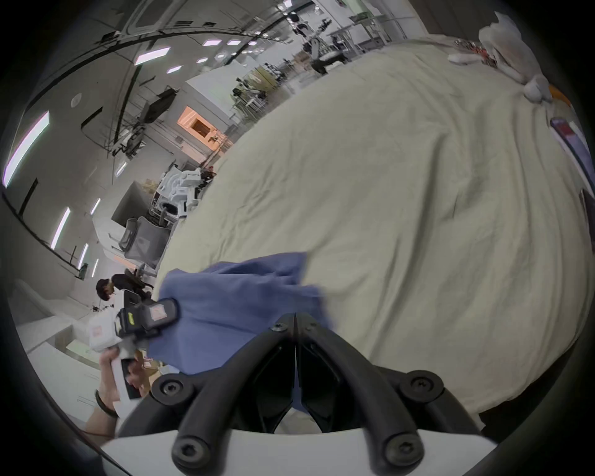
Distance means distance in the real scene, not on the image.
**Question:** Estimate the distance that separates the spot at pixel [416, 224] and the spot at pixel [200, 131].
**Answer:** Best guess: 8190 mm.

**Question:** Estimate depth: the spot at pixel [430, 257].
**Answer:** Close to 124 mm.

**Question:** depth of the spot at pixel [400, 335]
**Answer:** 114 mm, roughly.

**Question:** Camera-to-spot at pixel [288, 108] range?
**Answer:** Roughly 626 mm.

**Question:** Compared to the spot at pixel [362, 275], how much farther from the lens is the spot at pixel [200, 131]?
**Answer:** 5532 mm.

